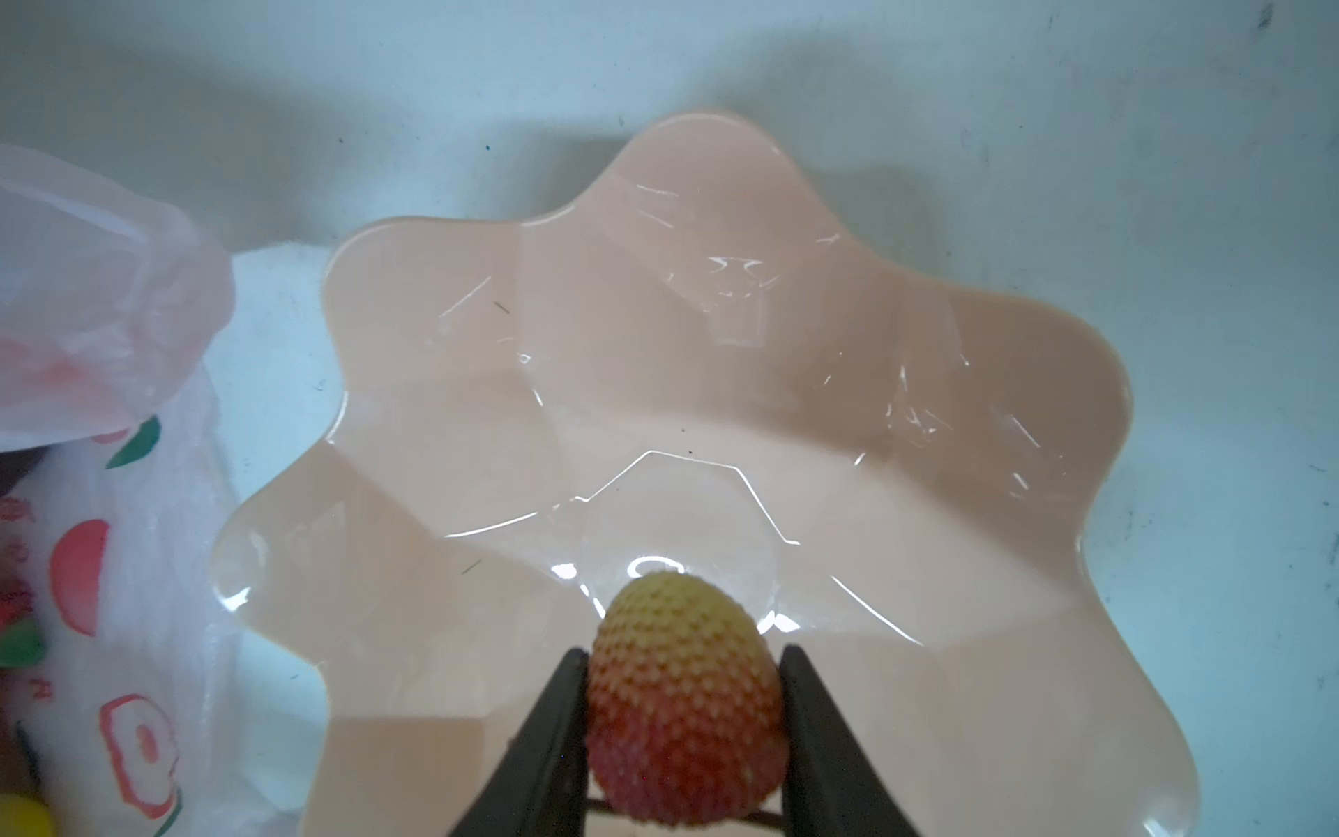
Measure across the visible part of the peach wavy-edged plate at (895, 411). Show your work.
Real span ≈ 21.7 cm
Opposite edges: (281, 474), (1105, 474)
Span in the image = 1105 − 281 = 824 px
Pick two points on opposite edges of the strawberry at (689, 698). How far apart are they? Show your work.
Real span ≈ 3.4 cm
Opposite edges: (587, 698), (782, 698)
Span in the image = 782 − 587 = 195 px
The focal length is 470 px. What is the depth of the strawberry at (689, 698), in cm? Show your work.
Distance from the camera = focal length × real span ÷ span in the image = 470 × 3.4 ÷ 195 = 8.2 cm
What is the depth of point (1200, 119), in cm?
15.3
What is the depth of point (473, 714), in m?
0.177
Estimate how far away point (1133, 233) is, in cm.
15.7
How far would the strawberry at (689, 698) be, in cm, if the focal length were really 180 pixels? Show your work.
Distance from the camera = focal length × real span ÷ span in the image = 180 × 3.4 ÷ 195 = 3.1 cm
